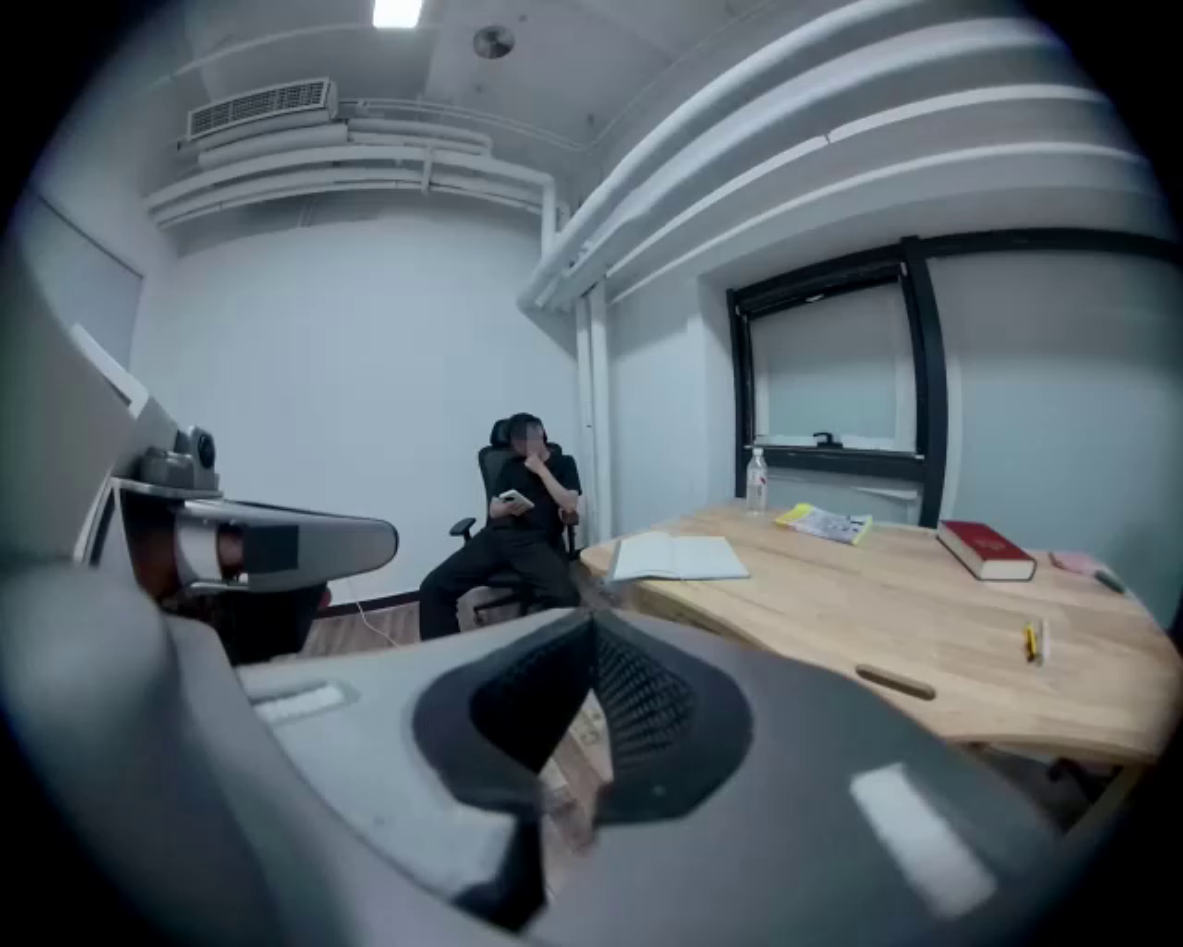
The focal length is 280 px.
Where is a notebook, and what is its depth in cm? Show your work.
Location: (679, 559)
Endpoints: (614, 557), (736, 555)
Size in pixels = sqrt((736 - 614)^2 + (557 - 555)^2) = 122 px
True size ≈ 30.3 cm
Distance from the camera = focal length * true size / size in pixels = 280 * 30.3 / 122 = 69.5 cm
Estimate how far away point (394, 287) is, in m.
1.393
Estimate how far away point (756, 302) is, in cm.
119.0
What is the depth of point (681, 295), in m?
1.273
